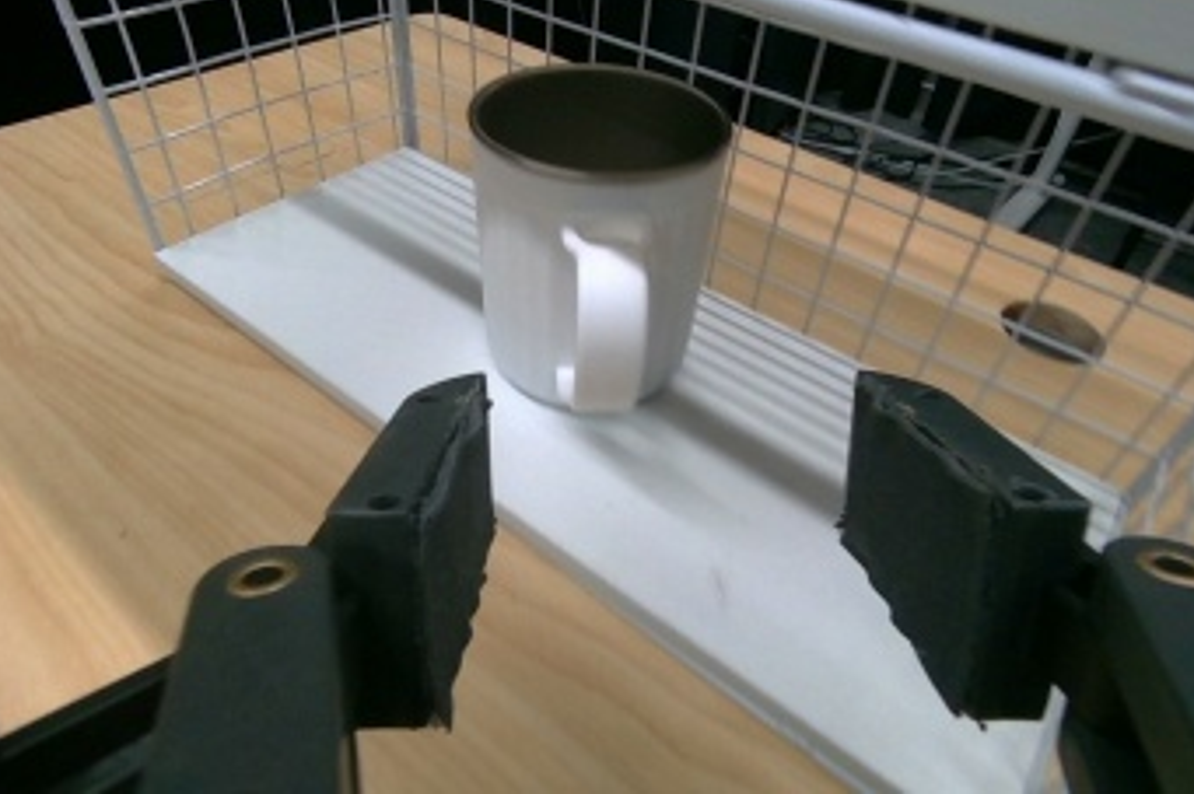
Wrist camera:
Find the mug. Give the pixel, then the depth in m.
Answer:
x=600, y=232, 0.218 m
